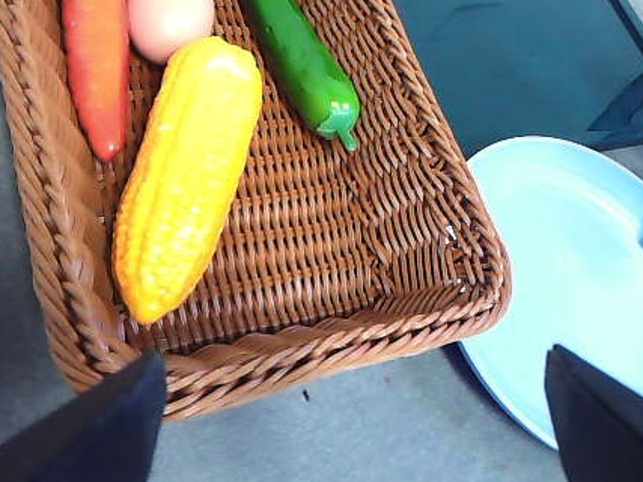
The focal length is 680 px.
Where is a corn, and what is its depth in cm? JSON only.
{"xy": [181, 190], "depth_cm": 28.0}
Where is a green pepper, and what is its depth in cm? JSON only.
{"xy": [313, 82], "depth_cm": 35.6}
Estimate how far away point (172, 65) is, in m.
0.314
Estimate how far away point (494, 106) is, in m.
0.468
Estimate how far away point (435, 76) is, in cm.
46.0
